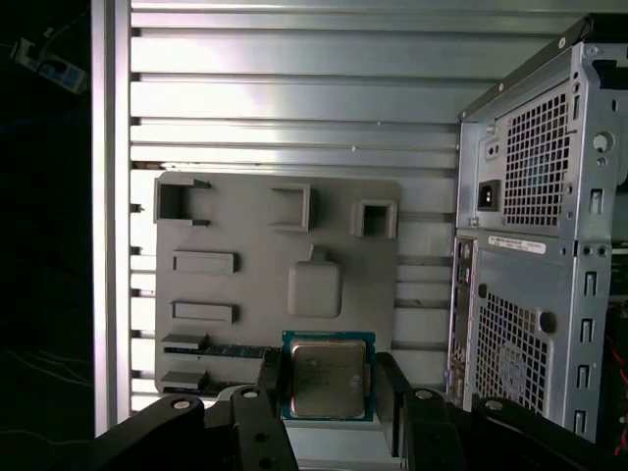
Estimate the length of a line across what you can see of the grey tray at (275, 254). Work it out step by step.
Real size ~ 21.9 cm
Opposite edges: (156, 281), (396, 288)
Size in the image = sqrt((396 - 156)**2 + (288 - 281)**2) = 240 px
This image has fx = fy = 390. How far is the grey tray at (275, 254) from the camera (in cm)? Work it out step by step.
Depth = focal length * real size / size in the image = 390 * 21.9 / 240 = 35.6 cm
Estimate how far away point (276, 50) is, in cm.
34.4
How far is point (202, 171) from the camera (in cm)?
35.7
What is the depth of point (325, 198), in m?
0.346
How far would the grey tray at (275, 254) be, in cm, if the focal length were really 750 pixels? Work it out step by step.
Depth = focal length * real size / size in the image = 750 * 21.9 / 240 = 68.4 cm
